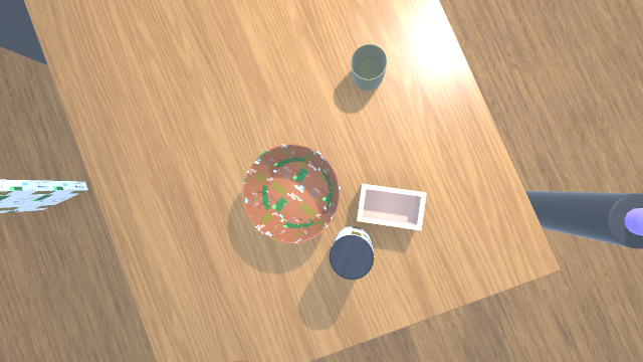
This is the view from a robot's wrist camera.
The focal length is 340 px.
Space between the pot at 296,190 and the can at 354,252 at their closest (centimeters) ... 2.2
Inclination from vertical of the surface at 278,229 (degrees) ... 19
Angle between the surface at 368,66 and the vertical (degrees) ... 90
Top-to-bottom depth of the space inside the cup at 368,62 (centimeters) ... 6.2
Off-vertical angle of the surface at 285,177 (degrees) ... 90
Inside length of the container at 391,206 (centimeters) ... 9.0
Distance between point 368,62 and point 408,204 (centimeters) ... 26.5
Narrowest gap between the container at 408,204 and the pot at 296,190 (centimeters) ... 3.5
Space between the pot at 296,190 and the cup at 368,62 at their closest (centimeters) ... 13.8
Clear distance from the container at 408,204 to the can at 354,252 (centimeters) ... 1.4
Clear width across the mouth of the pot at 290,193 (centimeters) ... 15.9
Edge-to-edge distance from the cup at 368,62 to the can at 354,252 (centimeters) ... 24.6
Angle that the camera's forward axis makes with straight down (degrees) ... 6
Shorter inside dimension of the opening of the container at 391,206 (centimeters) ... 4.7
